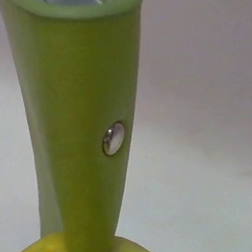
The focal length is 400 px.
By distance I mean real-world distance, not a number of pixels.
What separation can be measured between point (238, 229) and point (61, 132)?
192 mm

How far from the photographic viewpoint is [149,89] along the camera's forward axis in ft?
0.884

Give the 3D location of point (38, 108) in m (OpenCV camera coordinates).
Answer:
(-0.014, -0.003, 0.064)

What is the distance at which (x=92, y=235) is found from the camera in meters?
0.077

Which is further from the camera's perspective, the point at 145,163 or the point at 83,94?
the point at 145,163

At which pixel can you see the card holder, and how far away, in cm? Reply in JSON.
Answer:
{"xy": [77, 78], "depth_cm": 5.9}

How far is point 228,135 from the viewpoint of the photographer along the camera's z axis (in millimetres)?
246

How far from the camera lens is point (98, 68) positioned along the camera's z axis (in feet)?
0.193

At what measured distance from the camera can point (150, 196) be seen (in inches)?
9.94

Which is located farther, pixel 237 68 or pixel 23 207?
pixel 23 207

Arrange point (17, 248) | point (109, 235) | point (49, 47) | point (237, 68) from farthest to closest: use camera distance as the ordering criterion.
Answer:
1. point (17, 248)
2. point (237, 68)
3. point (109, 235)
4. point (49, 47)

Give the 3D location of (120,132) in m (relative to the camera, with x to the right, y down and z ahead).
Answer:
(-0.001, 0.001, 0.069)

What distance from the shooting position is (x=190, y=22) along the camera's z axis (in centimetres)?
27.1

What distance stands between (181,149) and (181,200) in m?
0.031

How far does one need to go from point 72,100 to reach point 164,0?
23.9 cm

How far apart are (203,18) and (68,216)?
22.2 cm

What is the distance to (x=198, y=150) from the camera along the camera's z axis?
250 millimetres

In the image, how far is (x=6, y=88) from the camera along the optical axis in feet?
1.017
